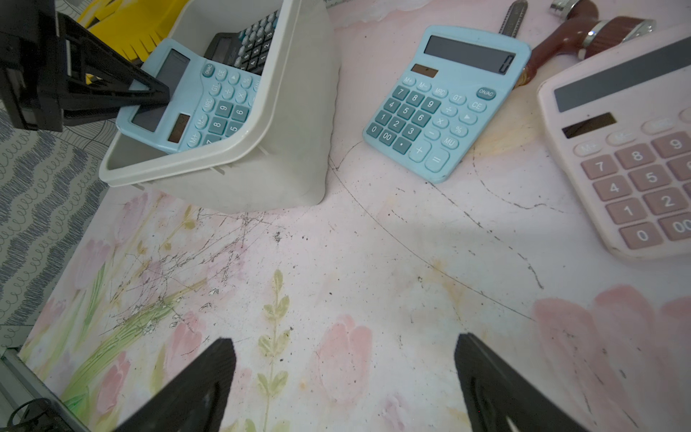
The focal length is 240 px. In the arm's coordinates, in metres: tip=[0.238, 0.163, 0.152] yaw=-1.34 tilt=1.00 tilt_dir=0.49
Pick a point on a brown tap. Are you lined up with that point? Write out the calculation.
Brown tap: at (584, 35)
Spot straight below the gripper: (405, 349)
Error right in the picture ~ 0.198 m
Error up in the picture ~ 0.238 m
Picture right, in the arm's axes = (cos(yaw), sin(yaw)) = (cos(-1.34), sin(-1.34)) = (0.229, -0.973)
Picture up, in the arm's axes = (-sin(yaw), cos(yaw)) = (0.973, 0.229)
Move = error right * picture right + error up * picture up = 0.198 * (0.229, -0.973) + 0.238 * (0.973, 0.229) = (0.277, -0.138) m
New position = tip + move = (0.238, 0.163) + (0.277, -0.138) = (0.515, 0.025) m
Distance to move = sqrt(0.277**2 + (-0.138)**2) = 0.309 m
Lined up (within 0.02 m)? 0.309 >= 0.02, so no
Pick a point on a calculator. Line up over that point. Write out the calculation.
Calculator: at (437, 108)
Spot straight below the gripper: (405, 349)
Error right in the picture ~ 0.065 m
Error up in the picture ~ 0.214 m
Picture right, in the arm's axes = (cos(yaw), sin(yaw)) = (cos(-1.34), sin(-1.34)) = (0.229, -0.973)
Picture up, in the arm's axes = (-sin(yaw), cos(yaw)) = (0.973, 0.229)
Move = error right * picture right + error up * picture up = 0.065 * (0.229, -0.973) + 0.214 * (0.973, 0.229) = (0.223, -0.014) m
New position = tip + move = (0.238, 0.163) + (0.223, -0.014) = (0.461, 0.149) m
Distance to move = sqrt(0.223**2 + (-0.014)**2) = 0.223 m
Already lined up (within 0.02 m)? 0.223 >= 0.02, so no
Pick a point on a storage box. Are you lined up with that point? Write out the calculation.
Storage box: at (262, 170)
Spot straight below the gripper: (405, 349)
Error right in the picture ~ -0.088 m
Error up in the picture ~ 0.127 m
Picture right, in the arm's axes = (cos(yaw), sin(yaw)) = (cos(-1.34), sin(-1.34)) = (0.229, -0.973)
Picture up, in the arm's axes = (-sin(yaw), cos(yaw)) = (0.973, 0.229)
Move = error right * picture right + error up * picture up = -0.088 * (0.229, -0.973) + 0.127 * (0.973, 0.229) = (0.103, 0.115) m
New position = tip + move = (0.238, 0.163) + (0.103, 0.115) = (0.341, 0.278) m
Distance to move = sqrt(0.103**2 + 0.115**2) = 0.154 m
Lined up (within 0.02 m)? 0.154 >= 0.02, so no
